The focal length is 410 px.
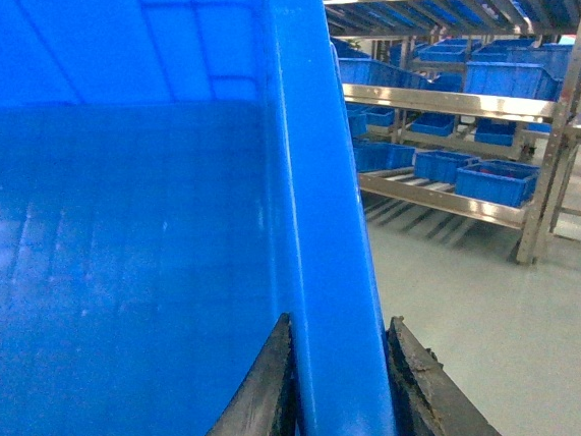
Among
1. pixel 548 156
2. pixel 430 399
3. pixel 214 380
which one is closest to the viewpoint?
pixel 430 399

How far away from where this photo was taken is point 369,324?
7.9cm

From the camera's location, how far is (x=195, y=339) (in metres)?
0.22

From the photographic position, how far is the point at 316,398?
7.3cm

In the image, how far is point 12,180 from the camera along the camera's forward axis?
10.74 inches

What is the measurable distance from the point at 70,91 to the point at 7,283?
12.7 centimetres

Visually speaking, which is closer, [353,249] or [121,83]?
[353,249]

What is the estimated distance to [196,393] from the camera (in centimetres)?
20.9

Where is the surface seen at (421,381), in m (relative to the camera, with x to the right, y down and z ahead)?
(0.023, 0.029, 0.072)

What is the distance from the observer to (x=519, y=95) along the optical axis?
5.840ft

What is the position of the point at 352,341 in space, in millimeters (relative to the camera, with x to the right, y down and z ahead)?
(12, 24, 77)

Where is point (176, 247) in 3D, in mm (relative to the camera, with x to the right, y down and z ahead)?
(-69, 18, 247)

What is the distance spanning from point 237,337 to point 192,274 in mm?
46

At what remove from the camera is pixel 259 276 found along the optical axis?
0.24 meters

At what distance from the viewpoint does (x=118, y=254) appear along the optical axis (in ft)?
0.77

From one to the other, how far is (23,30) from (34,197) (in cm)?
9.9

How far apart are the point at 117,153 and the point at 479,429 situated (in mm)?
273

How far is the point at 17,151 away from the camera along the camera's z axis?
28.1cm

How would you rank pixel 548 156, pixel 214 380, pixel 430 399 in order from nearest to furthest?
pixel 430 399 → pixel 214 380 → pixel 548 156

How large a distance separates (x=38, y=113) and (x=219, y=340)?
20.9 centimetres

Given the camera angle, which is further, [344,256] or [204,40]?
[204,40]

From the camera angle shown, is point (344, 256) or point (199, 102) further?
point (199, 102)

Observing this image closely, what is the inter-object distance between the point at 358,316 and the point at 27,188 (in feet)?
0.88
